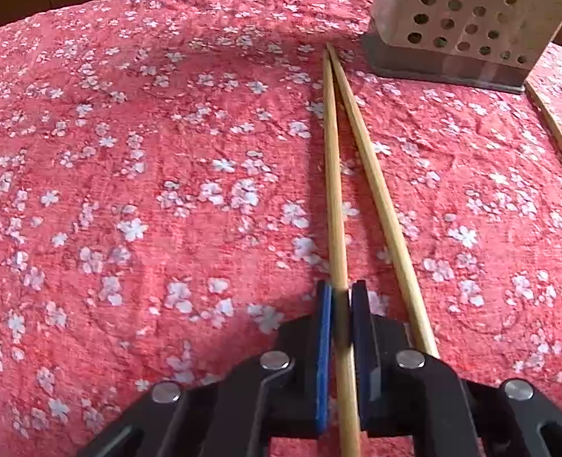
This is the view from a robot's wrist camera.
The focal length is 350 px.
Pixel column 90, row 282 appears at a camera distance of 0.13 m.
Of pixel column 368, row 159 and pixel column 265, row 63, the more distant from the viewpoint is pixel column 265, row 63.
Measured from the camera, the chopstick at column 336, row 189 is 0.15 m away.
Measured from the camera, pixel column 411, row 72 is 0.20 m away.
Pixel column 458, row 35 appears at a camera distance of 0.17 m.
